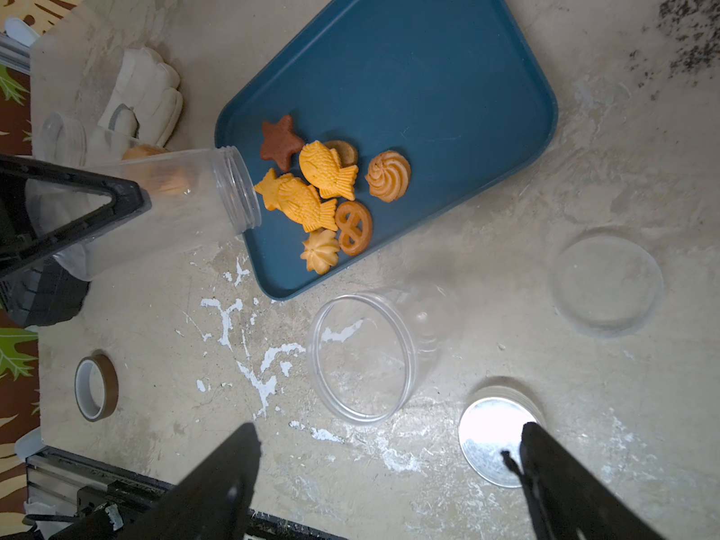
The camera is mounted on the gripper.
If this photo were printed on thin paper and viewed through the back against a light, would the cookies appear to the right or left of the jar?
Left.
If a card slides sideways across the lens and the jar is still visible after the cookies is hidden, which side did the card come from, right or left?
Right.
